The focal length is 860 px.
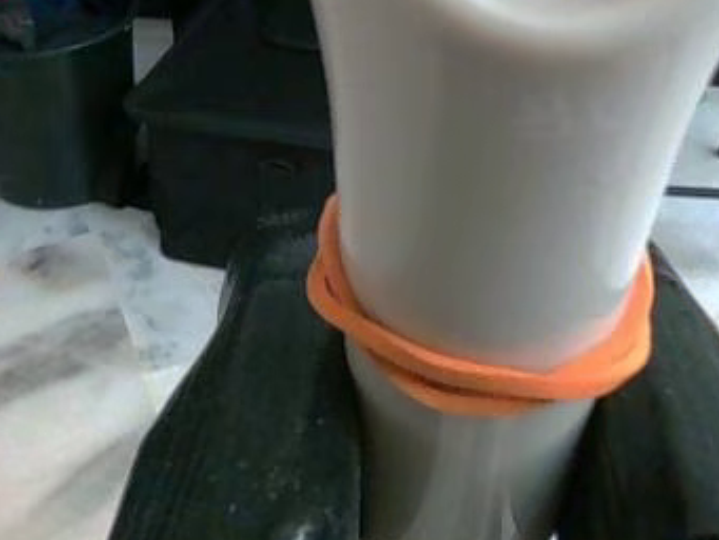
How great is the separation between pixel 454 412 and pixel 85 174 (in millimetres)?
1157

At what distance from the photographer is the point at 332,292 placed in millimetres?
63

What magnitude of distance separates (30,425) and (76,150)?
0.369m

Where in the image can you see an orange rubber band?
[486, 380]

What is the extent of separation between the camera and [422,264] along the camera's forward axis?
0.184ft

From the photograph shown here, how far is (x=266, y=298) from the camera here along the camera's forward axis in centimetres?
7.3

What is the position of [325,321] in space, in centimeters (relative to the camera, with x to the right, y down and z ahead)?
(-0.3, 0.4, 7.0)

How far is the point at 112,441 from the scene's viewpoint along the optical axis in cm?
92.7

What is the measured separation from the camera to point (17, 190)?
114.9 cm

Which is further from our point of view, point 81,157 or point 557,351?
point 81,157

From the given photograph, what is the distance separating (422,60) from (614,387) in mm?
27

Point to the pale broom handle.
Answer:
[490, 220]

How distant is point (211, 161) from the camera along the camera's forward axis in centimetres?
100.0

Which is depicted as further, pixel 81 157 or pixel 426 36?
pixel 81 157

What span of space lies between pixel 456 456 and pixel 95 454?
913 mm

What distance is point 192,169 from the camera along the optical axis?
3.324ft

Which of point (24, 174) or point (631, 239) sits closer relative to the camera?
point (631, 239)

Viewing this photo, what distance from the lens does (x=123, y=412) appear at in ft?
3.123

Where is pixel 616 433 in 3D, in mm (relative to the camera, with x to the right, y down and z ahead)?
(20, 13, 67)
